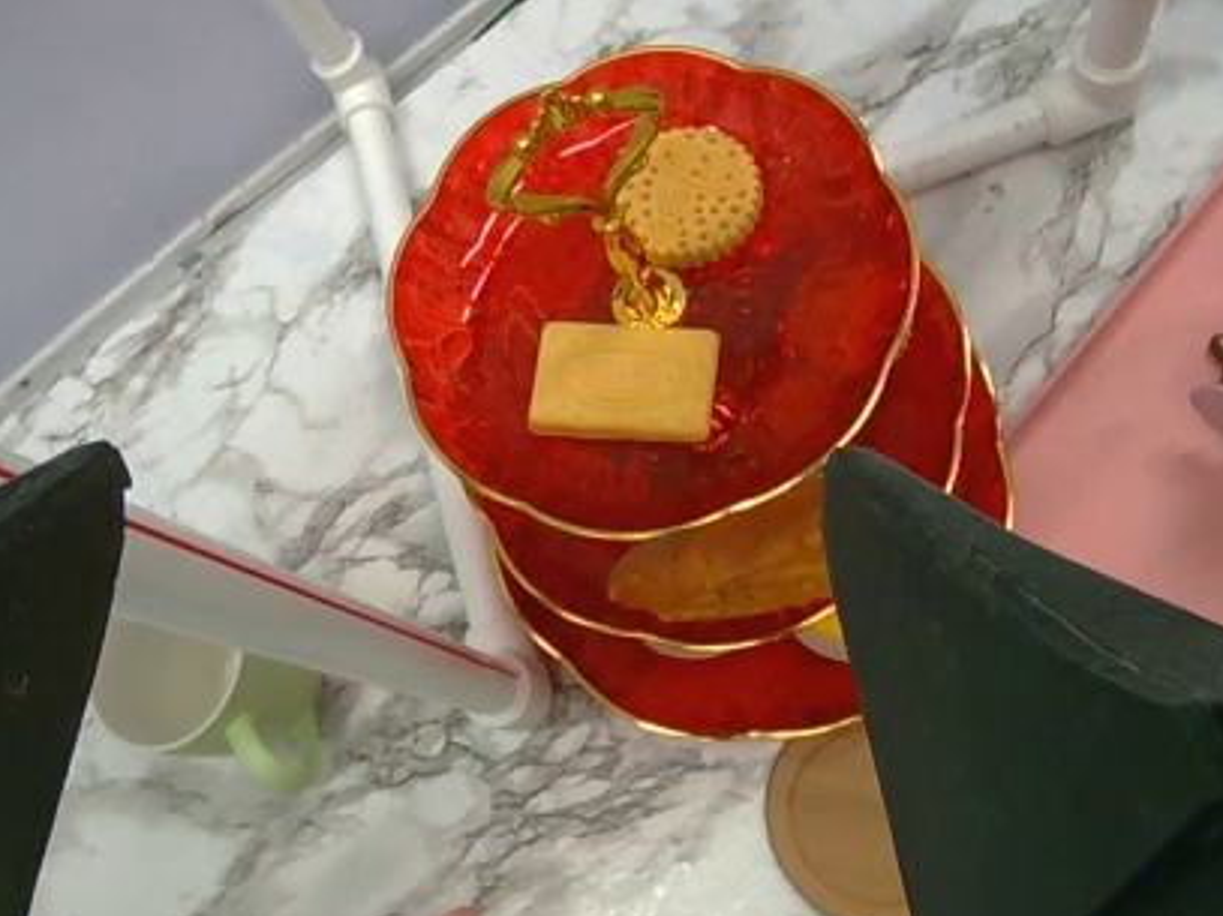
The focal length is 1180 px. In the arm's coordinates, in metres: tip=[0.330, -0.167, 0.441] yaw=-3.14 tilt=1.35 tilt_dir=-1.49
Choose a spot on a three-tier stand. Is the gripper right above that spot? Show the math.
Three-tier stand: at (830, 295)
Where the gripper would land: (796, 778)
Offset right in the picture: about 0.043 m
Offset up in the picture: about 0.112 m
Picture right, in the arm's axes = (cos(yaw), sin(yaw)) = (cos(-3.14), sin(-3.14)) = (-1.000, -0.002)
Picture up, in the arm's axes = (-sin(yaw), cos(yaw)) = (0.002, -1.000)
Move = offset right * picture right + offset up * picture up = 0.043 * (-1.000, -0.002) + 0.112 * (0.002, -1.000) = (-0.043, -0.112) m
New position = tip + move = (0.330, -0.167) + (-0.043, -0.112) = (0.287, -0.279) m
Distance to move = sqrt((-0.043)^2 + (-0.112)^2) = 0.120 m
Lined up (within 0.02 m)? 0.120 >= 0.02, so no
